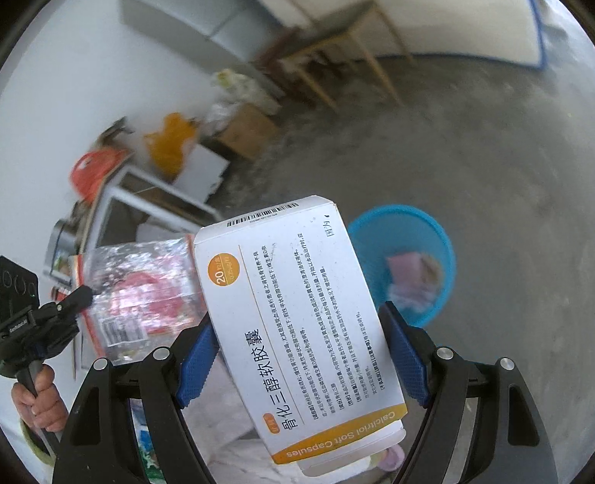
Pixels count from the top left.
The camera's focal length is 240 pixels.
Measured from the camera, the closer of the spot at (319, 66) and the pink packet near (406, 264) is the pink packet near (406, 264).
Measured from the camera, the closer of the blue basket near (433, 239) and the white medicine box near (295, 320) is the white medicine box.
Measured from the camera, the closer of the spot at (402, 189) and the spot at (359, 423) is the spot at (359, 423).
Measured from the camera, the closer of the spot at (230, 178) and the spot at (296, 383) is the spot at (296, 383).
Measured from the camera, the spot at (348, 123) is 94.1 centimeters away.
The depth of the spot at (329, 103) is 98.4 centimeters.
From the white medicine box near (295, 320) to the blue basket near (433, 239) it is 39.0 centimeters.
